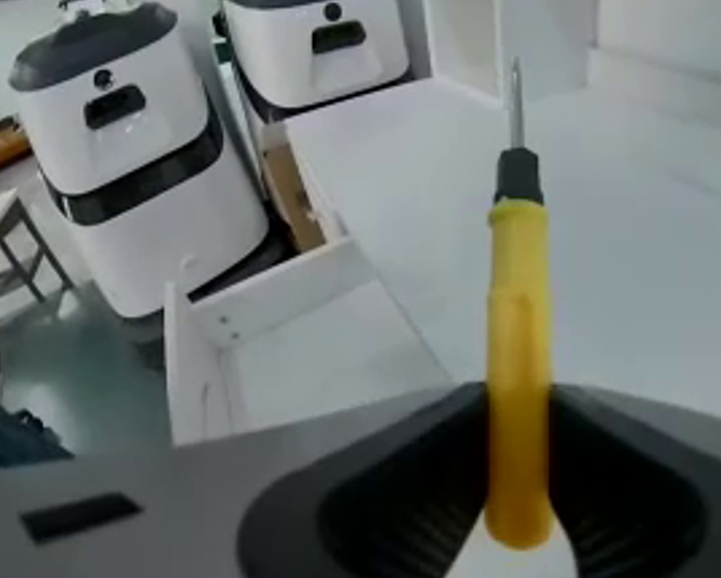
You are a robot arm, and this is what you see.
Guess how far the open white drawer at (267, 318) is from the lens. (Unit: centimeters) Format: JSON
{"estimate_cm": 60.1}

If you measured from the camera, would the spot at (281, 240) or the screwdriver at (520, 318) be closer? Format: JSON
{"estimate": "screwdriver at (520, 318)"}

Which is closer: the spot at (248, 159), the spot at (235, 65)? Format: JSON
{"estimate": "spot at (235, 65)"}

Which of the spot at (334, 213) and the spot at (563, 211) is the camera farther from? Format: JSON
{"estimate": "spot at (334, 213)"}

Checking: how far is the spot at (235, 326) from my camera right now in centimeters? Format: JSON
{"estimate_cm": 59.4}

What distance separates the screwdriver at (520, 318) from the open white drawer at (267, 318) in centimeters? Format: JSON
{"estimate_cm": 52.0}

